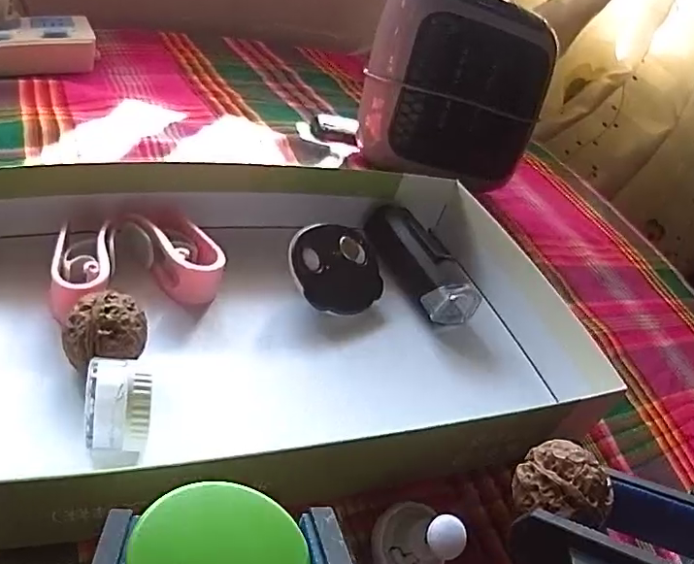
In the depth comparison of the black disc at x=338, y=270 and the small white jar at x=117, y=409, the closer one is the small white jar.
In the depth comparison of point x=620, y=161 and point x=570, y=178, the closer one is point x=570, y=178.
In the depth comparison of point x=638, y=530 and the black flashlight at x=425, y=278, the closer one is point x=638, y=530.
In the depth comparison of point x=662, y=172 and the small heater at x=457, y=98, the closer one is the small heater at x=457, y=98.
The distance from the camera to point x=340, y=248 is 25.4 cm.
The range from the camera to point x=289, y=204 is 28.1 cm.
